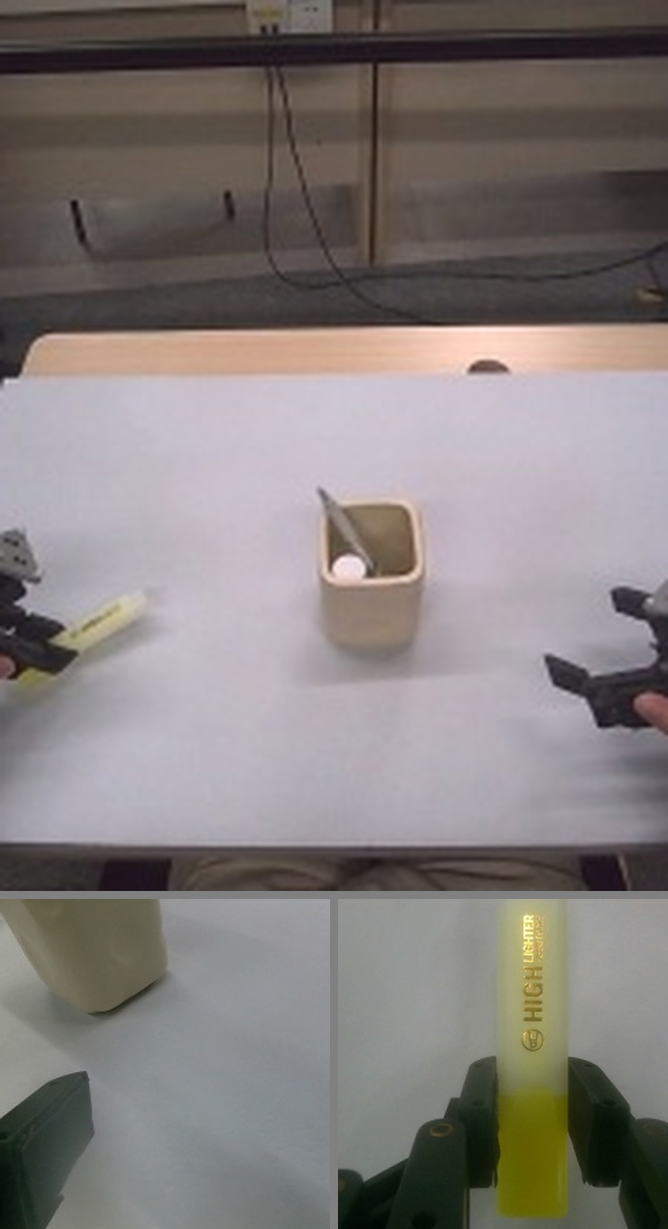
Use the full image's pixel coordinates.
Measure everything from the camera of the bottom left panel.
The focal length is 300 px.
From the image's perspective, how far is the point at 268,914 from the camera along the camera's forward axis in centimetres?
27.9

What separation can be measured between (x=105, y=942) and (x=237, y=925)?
0.498 ft

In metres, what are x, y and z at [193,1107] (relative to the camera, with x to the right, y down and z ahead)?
(0.015, 0.023, 0.157)

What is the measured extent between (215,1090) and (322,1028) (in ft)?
0.265

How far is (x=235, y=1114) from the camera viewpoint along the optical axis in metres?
0.150

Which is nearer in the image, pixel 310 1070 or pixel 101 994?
pixel 310 1070

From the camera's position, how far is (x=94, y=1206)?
134 mm

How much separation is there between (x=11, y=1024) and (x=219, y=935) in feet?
0.610

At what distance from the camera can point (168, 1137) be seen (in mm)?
149

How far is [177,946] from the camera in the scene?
0.265m

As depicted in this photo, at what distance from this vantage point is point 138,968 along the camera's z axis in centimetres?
20.5

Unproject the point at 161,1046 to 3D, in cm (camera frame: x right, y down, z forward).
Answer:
(-0.2, -1.1, 18.9)

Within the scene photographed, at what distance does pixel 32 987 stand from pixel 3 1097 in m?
0.110

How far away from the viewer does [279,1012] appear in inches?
7.53

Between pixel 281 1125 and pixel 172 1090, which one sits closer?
pixel 281 1125

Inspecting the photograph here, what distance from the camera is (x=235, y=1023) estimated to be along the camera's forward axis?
0.629ft

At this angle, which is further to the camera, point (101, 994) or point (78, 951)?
point (101, 994)
